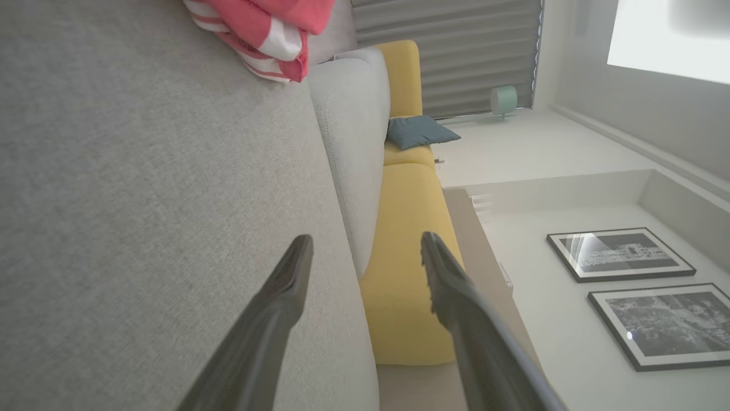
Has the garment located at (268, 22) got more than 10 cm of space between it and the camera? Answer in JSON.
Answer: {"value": true}
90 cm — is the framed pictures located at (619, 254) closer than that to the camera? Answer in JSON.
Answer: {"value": false}
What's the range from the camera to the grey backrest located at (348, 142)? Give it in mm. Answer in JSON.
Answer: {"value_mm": 693}
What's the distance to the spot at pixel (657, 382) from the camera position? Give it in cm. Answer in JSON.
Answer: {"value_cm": 102.6}
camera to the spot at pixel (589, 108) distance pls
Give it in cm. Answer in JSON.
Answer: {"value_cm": 291.0}
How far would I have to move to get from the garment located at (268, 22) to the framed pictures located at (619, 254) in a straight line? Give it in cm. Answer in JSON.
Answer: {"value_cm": 215.6}
